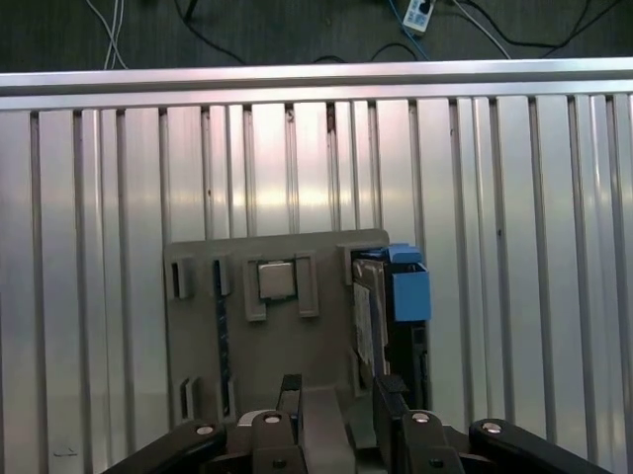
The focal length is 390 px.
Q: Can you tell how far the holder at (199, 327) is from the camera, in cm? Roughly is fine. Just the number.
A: 36
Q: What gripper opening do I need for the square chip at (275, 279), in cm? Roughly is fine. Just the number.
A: 3
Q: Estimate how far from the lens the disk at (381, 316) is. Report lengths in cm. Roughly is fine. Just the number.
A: 22
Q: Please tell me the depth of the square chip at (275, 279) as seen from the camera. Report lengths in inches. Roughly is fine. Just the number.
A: 14
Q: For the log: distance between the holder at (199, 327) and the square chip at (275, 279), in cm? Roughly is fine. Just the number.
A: 8
